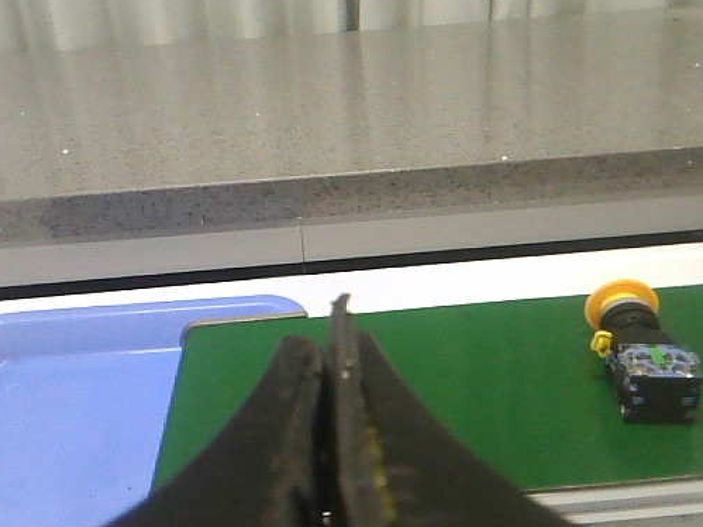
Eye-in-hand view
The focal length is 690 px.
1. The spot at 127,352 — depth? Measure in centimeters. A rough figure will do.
51 cm
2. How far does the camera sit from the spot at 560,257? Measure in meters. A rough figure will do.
0.61 m
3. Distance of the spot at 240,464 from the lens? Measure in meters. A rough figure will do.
0.08 m
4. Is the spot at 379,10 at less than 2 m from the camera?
yep
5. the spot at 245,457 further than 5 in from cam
nope
